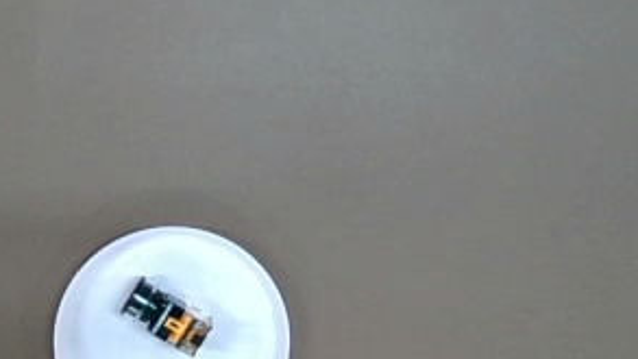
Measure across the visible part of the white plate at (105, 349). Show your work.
Actual size ~ 18.4 cm
Edges: (55, 340), (288, 340)
Size in pixels = 288 - 55 = 233 px
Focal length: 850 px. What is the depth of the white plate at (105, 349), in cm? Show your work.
Distance from the camera = focal length * actual size / size in pixels = 850 * 18.4 / 233 = 67.1 cm
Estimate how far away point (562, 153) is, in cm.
67.6
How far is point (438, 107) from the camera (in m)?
0.67
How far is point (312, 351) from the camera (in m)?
0.69
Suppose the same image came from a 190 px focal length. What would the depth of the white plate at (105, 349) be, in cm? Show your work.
Distance from the camera = focal length * actual size / size in pixels = 190 * 18.4 / 233 = 15.0 cm
